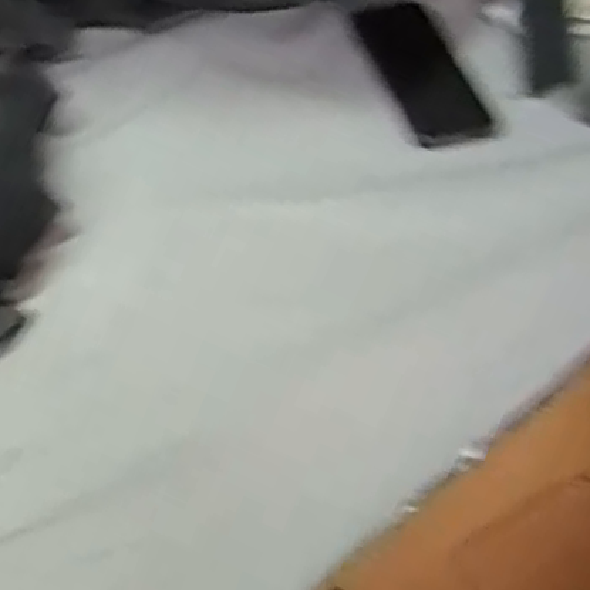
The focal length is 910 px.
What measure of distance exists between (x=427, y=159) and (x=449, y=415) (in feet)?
0.727

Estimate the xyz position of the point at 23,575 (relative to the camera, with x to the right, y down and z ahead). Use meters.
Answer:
(-0.159, 0.164, 0.524)

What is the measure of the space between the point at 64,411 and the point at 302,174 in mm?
251

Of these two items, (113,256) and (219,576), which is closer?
(219,576)

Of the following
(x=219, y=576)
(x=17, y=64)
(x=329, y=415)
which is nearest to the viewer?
(x=219, y=576)

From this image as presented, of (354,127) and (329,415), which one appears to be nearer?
(329,415)

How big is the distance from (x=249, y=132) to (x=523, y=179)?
21.7cm

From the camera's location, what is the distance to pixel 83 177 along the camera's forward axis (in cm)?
67.5

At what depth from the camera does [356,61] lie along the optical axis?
2.592ft

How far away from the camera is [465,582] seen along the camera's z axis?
3.473ft

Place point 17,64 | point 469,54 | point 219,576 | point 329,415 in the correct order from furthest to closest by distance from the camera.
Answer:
point 469,54 → point 17,64 → point 329,415 → point 219,576

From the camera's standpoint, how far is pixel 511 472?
1.073 metres

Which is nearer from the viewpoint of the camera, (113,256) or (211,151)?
(113,256)

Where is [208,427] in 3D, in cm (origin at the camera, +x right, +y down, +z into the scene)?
(-5.6, 8.3, 57.8)

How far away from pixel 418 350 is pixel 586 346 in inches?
4.82

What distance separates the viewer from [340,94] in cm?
75.5

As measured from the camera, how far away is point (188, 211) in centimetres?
66.3

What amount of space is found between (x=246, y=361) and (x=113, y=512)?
0.129 metres

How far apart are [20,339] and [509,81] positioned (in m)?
0.465

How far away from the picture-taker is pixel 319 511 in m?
0.547

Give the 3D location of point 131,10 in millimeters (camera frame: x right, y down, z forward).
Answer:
(-144, -253, 786)

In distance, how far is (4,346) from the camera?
0.597 m

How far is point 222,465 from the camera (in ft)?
1.850
